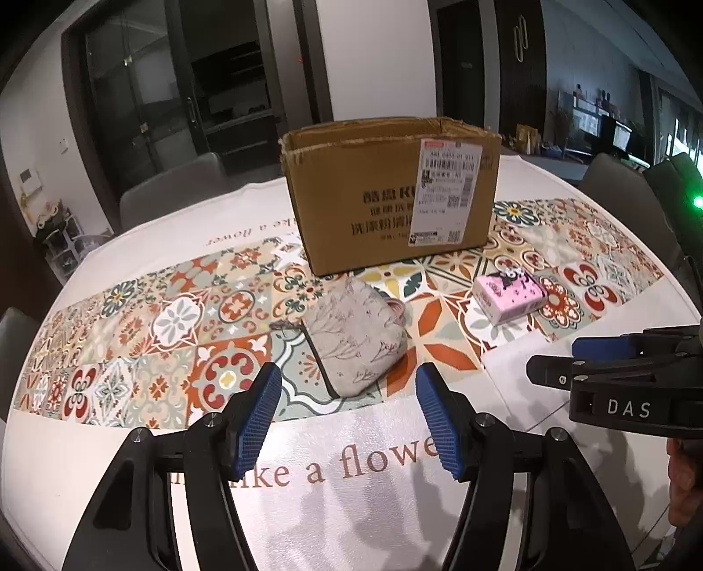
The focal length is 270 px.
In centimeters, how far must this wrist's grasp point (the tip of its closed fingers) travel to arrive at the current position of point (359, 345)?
8.5

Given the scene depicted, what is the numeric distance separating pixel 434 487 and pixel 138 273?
0.549m

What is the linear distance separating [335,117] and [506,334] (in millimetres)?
1368

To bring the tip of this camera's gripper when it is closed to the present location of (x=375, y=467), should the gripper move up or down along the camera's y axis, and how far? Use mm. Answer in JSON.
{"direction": "down", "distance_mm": 86}

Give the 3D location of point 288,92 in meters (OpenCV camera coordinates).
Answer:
(-0.337, -1.158, 1.170)

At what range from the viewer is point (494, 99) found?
5.824 feet

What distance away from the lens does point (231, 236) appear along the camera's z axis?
0.427 meters

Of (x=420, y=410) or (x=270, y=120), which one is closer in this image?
(x=420, y=410)

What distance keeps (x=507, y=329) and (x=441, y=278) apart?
0.096 metres

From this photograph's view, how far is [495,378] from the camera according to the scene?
0.199 m

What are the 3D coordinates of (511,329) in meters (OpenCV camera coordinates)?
(0.162, 0.030, 0.232)

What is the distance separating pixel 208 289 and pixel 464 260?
1.095 feet

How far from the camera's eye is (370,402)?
204 millimetres

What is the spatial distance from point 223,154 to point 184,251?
120.88 inches

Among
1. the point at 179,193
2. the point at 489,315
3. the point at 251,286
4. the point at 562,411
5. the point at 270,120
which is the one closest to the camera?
the point at 562,411

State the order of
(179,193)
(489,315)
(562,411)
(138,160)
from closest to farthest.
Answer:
(562,411) < (489,315) < (179,193) < (138,160)

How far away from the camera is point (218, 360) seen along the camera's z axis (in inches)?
9.70

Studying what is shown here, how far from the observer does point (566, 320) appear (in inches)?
8.90

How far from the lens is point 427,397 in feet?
0.332

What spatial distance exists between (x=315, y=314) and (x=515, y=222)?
0.349 m

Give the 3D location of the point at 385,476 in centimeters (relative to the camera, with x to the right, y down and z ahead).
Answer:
(2.6, 12.5, 16.0)

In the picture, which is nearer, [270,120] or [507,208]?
[507,208]

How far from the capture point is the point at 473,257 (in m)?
0.314

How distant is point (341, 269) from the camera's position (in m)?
0.309

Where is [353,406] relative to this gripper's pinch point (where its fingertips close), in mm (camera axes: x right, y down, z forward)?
(4, 51, 72)

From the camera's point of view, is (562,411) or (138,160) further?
(138,160)

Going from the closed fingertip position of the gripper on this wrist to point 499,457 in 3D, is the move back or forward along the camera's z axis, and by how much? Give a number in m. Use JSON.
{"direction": "back", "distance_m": 0.072}
